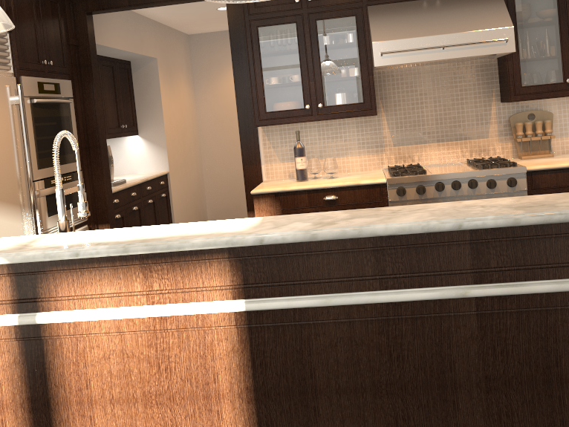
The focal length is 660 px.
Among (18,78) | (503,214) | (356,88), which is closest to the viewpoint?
(503,214)

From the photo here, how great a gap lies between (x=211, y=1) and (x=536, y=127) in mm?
3408

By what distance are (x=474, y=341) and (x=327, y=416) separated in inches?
18.3

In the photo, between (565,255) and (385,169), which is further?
(385,169)

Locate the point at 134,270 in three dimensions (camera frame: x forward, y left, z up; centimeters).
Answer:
(192, 44, -16)

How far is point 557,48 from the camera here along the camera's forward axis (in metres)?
4.51

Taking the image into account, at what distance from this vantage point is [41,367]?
78.9 inches

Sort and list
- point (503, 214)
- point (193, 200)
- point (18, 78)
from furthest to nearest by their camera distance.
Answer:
point (193, 200) → point (18, 78) → point (503, 214)

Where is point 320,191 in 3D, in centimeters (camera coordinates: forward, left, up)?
(455, -25, 15)

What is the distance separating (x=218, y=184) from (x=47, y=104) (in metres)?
4.33

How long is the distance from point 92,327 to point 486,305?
1.12 meters

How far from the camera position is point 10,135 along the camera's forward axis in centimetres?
411

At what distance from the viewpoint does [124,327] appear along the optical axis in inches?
76.5

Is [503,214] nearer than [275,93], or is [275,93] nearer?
[503,214]

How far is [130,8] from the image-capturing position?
5.14 meters

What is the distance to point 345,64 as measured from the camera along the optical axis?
15.4ft

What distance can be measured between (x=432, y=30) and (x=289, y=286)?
301 centimetres

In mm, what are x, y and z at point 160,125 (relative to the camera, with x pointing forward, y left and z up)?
(7233, 1387, 983)

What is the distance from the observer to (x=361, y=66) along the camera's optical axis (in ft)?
15.3

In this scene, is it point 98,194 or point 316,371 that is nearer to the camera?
point 316,371

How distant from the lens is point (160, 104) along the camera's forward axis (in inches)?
283

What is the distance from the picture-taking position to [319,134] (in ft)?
16.7

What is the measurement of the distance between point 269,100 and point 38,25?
68.2 inches
